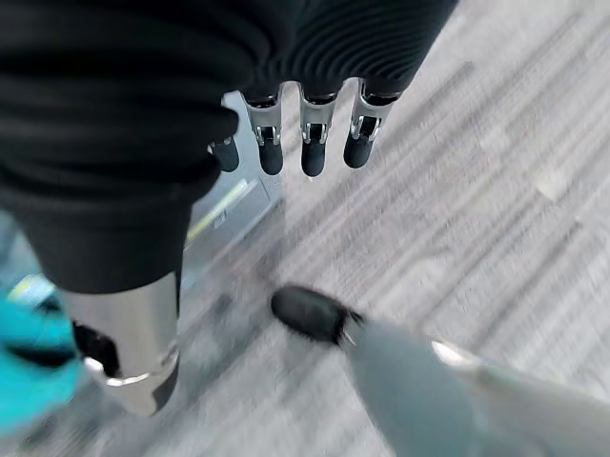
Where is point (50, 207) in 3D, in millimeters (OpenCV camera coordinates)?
(-40, -6, 51)

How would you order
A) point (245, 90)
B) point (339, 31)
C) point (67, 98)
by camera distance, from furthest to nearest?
point (245, 90) > point (339, 31) > point (67, 98)

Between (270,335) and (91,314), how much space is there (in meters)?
0.357

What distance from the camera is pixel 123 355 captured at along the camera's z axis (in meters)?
0.072

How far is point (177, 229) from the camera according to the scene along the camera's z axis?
6.7 cm

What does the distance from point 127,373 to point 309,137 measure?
0.442 ft

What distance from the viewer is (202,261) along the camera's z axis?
1.244ft

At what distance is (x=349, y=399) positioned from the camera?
387 mm

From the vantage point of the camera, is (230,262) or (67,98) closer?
(67,98)

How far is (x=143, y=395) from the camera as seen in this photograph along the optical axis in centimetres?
8.2

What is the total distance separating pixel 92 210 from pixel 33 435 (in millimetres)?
526

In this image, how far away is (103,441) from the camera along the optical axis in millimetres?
383

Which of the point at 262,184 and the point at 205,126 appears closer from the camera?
the point at 205,126

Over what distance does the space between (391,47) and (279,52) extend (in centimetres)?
3.7

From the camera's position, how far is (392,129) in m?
0.471

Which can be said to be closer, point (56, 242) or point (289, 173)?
point (56, 242)

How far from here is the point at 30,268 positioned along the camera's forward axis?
0.564 feet

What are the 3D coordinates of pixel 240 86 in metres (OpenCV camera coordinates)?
(-0.010, -0.032, 0.062)

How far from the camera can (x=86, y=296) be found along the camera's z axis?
6.4 cm

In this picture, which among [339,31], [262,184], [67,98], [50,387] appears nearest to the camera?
[67,98]

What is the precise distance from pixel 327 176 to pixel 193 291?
255 mm

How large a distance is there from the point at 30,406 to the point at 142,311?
11.37 inches

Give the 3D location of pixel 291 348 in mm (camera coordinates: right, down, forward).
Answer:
(1, 142, 402)
